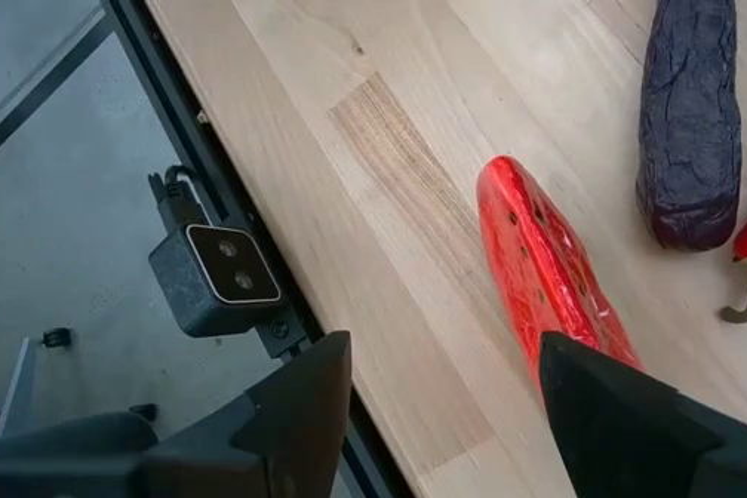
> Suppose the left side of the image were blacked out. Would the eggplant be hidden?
No
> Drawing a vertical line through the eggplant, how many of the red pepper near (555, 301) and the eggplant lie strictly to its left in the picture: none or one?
One
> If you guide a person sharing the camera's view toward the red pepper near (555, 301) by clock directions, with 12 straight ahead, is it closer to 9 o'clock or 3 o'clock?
3 o'clock
